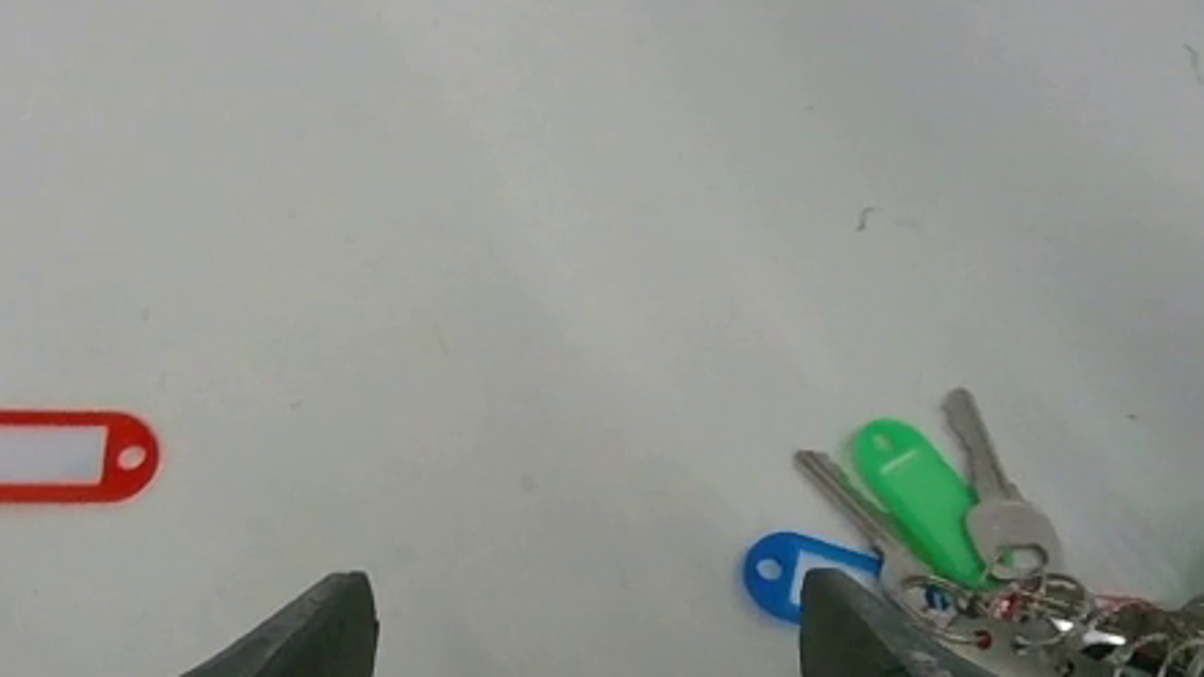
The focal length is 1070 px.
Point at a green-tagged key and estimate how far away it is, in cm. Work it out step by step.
Position in the image: (896, 459)
Opposite edges: (873, 424), (985, 576)
Span in pixels = √((985 - 873)² + (576 - 424)²) = 189 px
True span ≈ 4.4 cm
Depth = focal length × true span / span in pixels = 1070 × 4.4 / 189 = 24.9 cm
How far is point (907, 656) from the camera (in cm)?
10.8
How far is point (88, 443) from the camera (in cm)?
24.3
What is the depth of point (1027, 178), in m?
0.306
